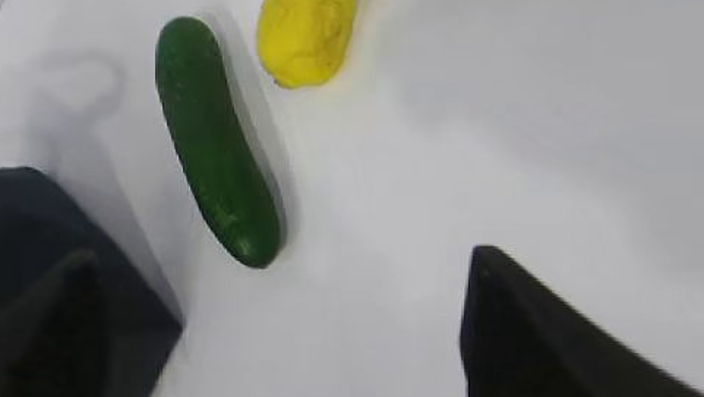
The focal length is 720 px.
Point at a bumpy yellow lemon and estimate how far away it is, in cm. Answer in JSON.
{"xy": [309, 8], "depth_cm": 35.4}
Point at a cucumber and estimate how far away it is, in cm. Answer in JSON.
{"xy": [231, 194], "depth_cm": 37.2}
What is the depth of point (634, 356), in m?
0.086
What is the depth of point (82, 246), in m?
0.427
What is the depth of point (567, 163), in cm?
29.0
